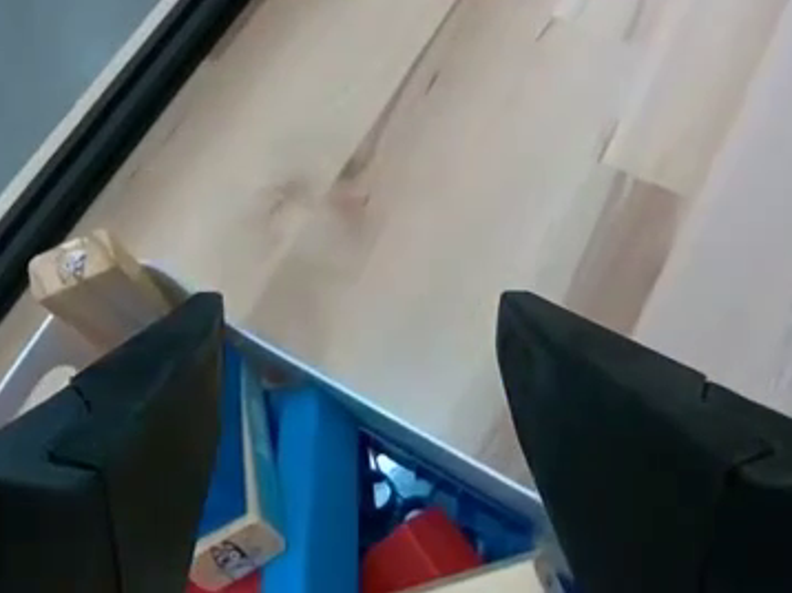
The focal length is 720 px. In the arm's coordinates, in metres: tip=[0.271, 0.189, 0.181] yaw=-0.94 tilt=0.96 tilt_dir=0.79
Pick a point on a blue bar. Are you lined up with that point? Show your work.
Blue bar: pixel (310, 461)
Going straight down, the gripper lands at: (426, 501)
Offset right in the image ≈ -0.030 m
Offset up in the image ≈ 0.007 m
Image right, in the arm's axes = (cos(yaw), sin(yaw)) = (cos(-0.94), sin(-0.94)) = (0.590, -0.808)
Image up, in the arm's axes = (-sin(yaw), cos(yaw)) = (0.808, 0.590)
Move = offset right * image right + offset up * image up = -0.030 * (0.590, -0.808) + 0.007 * (0.808, 0.590) = (-0.012, 0.028) m
Target = tip + move = (0.271, 0.189) + (-0.012, 0.028) = (0.259, 0.217) m
Length of the move = sqrt((-0.012)^2 + 0.028^2) = 0.030 m
Lined up (within 0.02 m)? 0.030 >= 0.02, so no
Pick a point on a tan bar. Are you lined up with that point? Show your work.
Tan bar: pixel (94, 273)
Going straight down, the gripper lands at: (426, 501)
Offset right in the image ≈ -0.079 m
Offset up in the image ≈ 0.048 m
Image right, in the arm's axes = (cos(yaw), sin(yaw)) = (cos(-0.94), sin(-0.94)) = (0.590, -0.808)
Image up, in the arm's axes = (-sin(yaw), cos(yaw)) = (0.808, 0.590)
Move = offset right * image right + offset up * image up = -0.079 * (0.590, -0.808) + 0.048 * (0.808, 0.590) = (-0.008, 0.092) m
Target = tip + move = (0.271, 0.189) + (-0.008, 0.092) = (0.263, 0.281) m
Length of the move = sqrt((-0.008)^2 + 0.092^2) = 0.092 m
Lined up (within 0.02 m)? 0.092 >= 0.02, so no
